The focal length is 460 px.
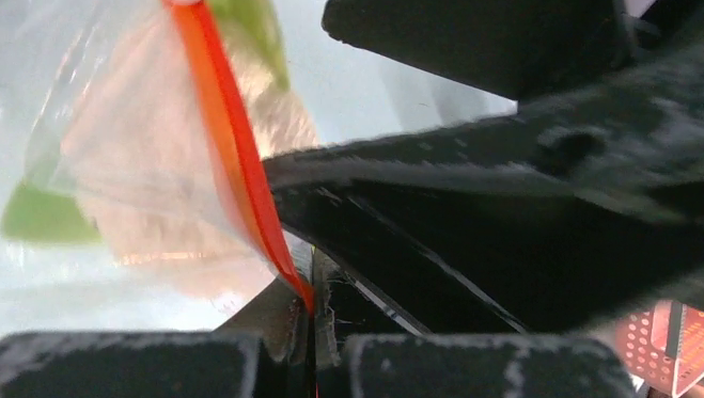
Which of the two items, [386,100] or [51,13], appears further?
[386,100]

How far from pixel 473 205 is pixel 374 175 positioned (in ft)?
0.07

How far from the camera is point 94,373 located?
0.03m

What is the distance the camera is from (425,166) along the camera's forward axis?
0.09 metres

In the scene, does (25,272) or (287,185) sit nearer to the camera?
(287,185)

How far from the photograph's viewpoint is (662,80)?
6.7 cm

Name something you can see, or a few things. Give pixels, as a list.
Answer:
- orange-red zipper strip [232, 140]

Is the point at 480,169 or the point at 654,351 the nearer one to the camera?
the point at 480,169

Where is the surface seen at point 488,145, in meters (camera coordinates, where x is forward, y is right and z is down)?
(0.083, 0.024, -0.009)

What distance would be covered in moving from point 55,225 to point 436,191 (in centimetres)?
25.1

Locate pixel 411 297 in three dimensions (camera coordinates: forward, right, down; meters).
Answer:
(0.115, 0.014, 0.024)

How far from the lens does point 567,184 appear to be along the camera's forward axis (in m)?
0.07

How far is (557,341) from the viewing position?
0.04 meters

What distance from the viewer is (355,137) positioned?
37.6cm

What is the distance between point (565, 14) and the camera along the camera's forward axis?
0.15 metres

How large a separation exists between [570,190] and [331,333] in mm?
44

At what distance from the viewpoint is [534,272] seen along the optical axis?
0.335 feet

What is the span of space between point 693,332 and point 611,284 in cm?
89.8
